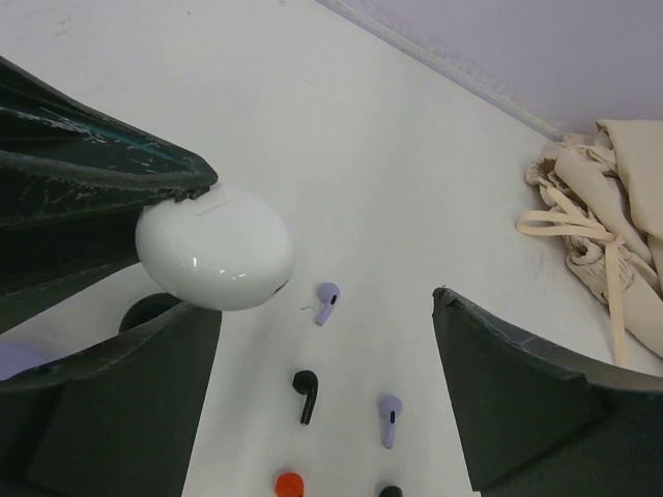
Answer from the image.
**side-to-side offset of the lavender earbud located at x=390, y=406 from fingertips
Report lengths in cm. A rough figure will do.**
right 4 centimeters

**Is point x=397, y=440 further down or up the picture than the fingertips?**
down

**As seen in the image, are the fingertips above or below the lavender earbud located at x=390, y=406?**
above

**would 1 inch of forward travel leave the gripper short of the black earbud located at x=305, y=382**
no

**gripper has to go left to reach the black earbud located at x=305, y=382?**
yes

